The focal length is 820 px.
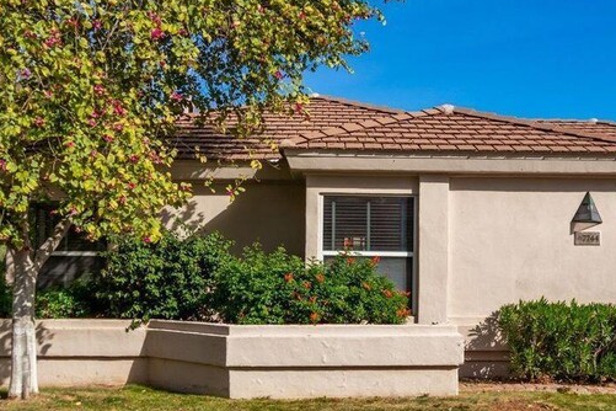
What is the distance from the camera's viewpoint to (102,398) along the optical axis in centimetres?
1001

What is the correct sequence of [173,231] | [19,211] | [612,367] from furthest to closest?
[173,231] > [612,367] > [19,211]

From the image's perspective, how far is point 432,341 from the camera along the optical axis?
992 centimetres

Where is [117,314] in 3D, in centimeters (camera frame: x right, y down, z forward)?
(-257, 149, 1129)

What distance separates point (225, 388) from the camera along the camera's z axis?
9.92 metres

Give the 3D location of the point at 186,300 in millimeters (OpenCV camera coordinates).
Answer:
(-1594, 1269, 10948)

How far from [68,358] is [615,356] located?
7.13m

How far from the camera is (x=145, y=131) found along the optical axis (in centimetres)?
960

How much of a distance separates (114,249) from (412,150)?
4259 mm

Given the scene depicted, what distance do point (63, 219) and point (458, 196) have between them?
536 cm

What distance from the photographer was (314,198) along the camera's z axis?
460 inches

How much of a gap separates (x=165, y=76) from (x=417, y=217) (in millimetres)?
3977

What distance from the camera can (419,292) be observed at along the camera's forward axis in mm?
11464

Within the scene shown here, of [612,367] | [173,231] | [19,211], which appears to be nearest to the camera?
[19,211]

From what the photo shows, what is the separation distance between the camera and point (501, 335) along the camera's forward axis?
1126 cm

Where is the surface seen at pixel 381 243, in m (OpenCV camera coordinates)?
(1.07, 0.55, 11.75)

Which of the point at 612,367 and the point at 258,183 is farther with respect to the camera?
the point at 258,183

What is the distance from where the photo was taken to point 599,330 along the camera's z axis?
34.2 ft

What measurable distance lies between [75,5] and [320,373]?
193 inches

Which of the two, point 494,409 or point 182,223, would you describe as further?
point 182,223

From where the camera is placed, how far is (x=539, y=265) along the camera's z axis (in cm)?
1159

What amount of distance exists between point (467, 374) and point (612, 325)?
6.85 feet

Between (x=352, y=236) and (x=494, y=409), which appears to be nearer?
(x=494, y=409)
